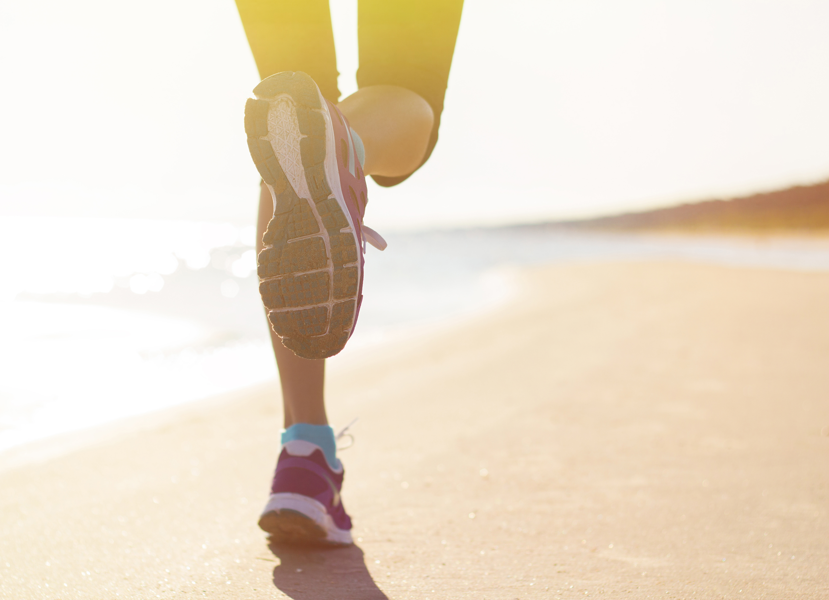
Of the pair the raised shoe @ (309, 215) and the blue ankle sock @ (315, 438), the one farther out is the blue ankle sock.
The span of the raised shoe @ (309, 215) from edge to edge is 9.1 cm.
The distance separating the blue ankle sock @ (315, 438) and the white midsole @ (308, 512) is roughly 8.9 cm.
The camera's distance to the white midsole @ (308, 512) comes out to 104.0 cm.
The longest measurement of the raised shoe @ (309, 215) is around 28.2 cm.
